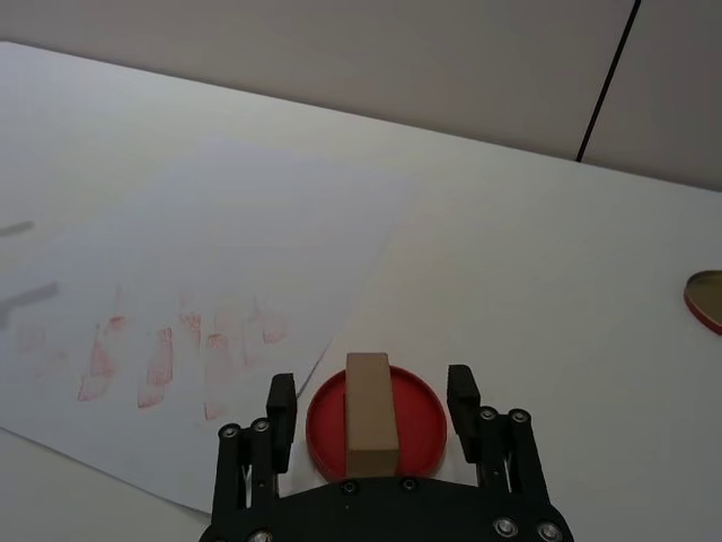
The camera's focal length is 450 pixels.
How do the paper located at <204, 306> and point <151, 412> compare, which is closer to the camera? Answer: point <151, 412>
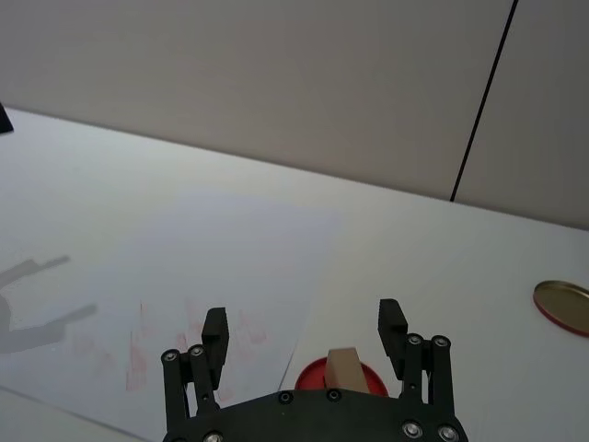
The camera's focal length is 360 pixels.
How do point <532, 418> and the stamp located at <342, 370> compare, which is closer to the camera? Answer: stamp located at <342, 370>
